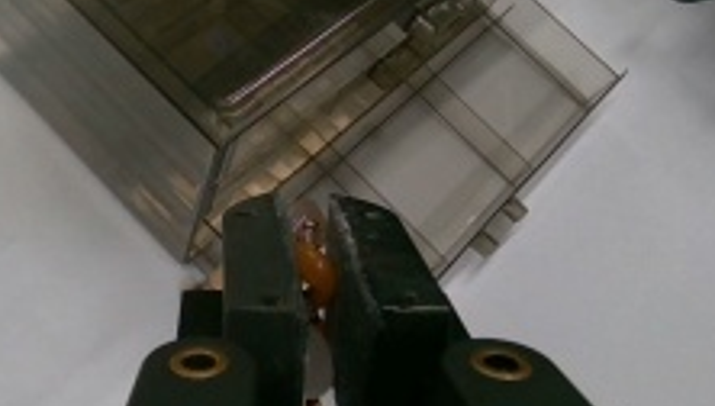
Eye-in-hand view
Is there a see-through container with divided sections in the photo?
Yes, there is.
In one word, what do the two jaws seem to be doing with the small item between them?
Gripping
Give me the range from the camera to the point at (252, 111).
212 millimetres
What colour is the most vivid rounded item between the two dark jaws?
Orange
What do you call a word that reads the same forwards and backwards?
A palindrome
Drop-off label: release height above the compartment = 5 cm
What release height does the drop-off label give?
The label gives a release height of 5 cm.
